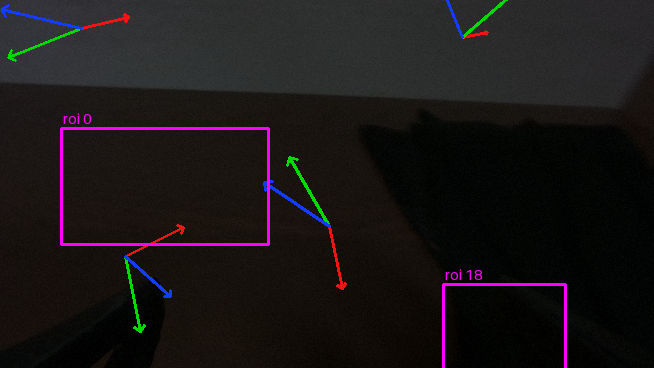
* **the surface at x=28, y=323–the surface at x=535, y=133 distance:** 58 cm
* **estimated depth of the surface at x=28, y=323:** 25 cm
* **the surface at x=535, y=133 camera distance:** 45 cm
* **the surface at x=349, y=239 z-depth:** 33 cm
